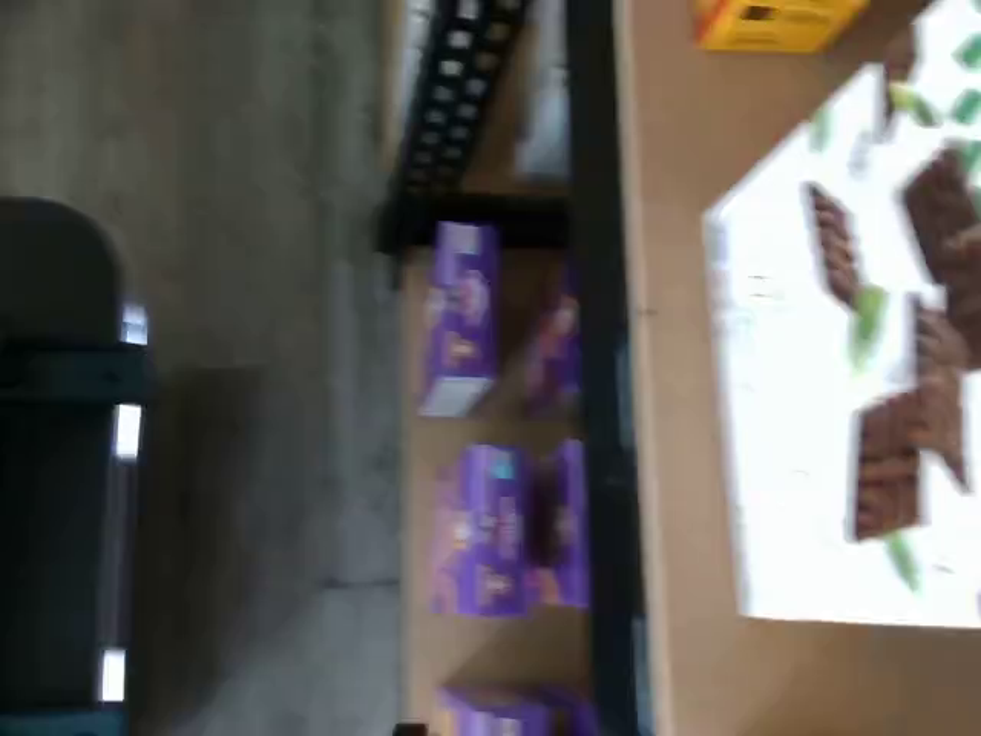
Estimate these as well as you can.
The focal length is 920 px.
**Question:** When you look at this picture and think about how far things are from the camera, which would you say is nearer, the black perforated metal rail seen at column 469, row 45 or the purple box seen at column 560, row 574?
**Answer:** The black perforated metal rail

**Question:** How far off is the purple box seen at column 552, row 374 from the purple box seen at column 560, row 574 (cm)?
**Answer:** 19.3cm

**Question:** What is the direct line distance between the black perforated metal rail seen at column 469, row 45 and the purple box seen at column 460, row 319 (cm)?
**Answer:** 22.1cm

